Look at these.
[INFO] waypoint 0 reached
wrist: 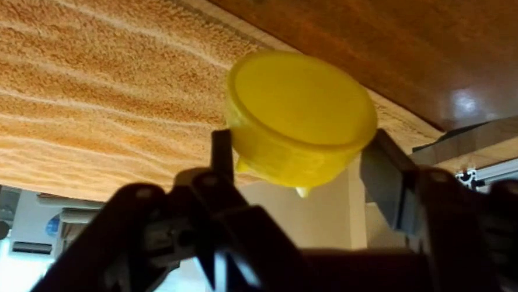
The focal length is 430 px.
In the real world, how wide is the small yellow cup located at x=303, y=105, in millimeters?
about 51 mm
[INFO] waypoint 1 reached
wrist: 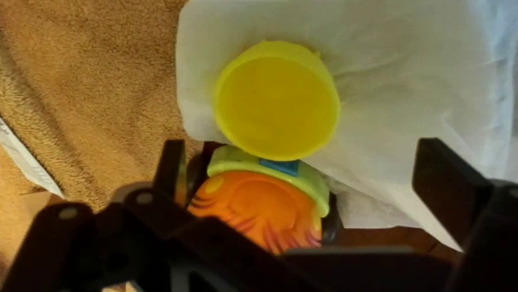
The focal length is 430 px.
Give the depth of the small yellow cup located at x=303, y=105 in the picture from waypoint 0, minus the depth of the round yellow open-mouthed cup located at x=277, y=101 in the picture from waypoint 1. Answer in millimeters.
-50 mm
